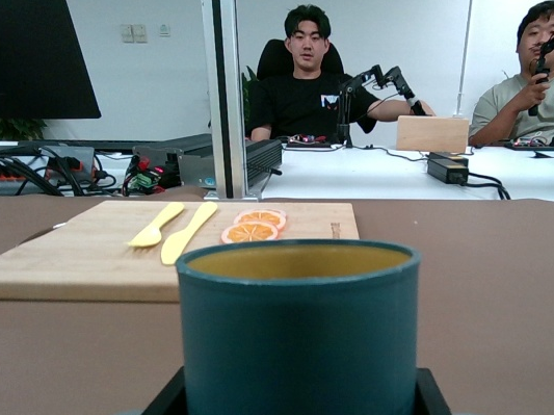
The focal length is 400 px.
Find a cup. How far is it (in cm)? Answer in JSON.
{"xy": [297, 343], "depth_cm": 9.6}
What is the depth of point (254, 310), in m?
0.095
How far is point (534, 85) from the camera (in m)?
1.254
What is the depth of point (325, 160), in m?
0.997
